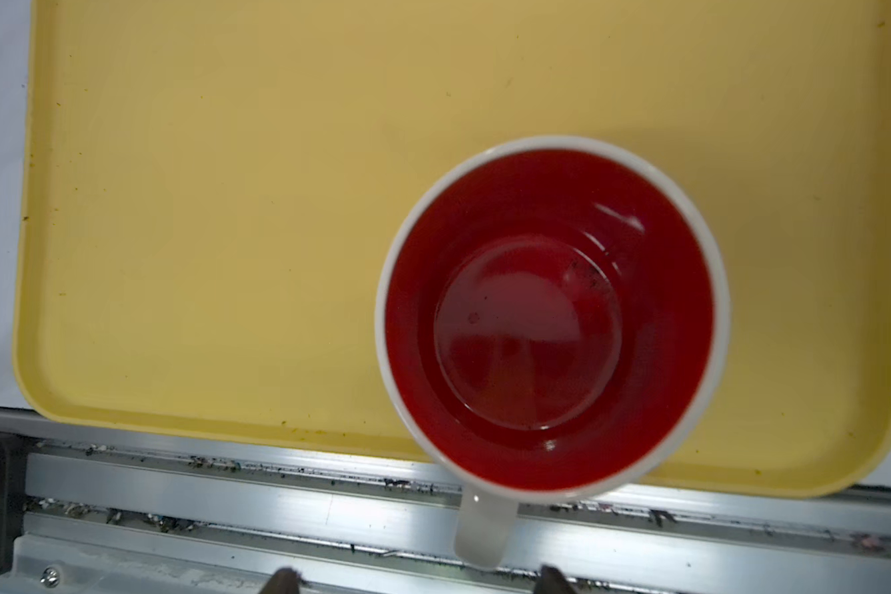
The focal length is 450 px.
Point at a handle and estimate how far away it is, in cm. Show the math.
Position in the image: (484, 527)
Edges: (457, 522), (509, 536)
Size in the image = √((509 − 457)² + (536 − 522)²) = 54 px
Actual size ≈ 1.5 cm
Distance = focal length × actual size ÷ size in the image = 450 × 1.5 ÷ 54 = 12.5 cm
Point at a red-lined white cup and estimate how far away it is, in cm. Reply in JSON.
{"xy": [551, 321], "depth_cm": 17.9}
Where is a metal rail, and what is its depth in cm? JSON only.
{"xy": [690, 514], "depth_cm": 18.0}
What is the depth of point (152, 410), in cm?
22.4
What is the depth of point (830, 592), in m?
0.169
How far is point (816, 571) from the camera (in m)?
0.170
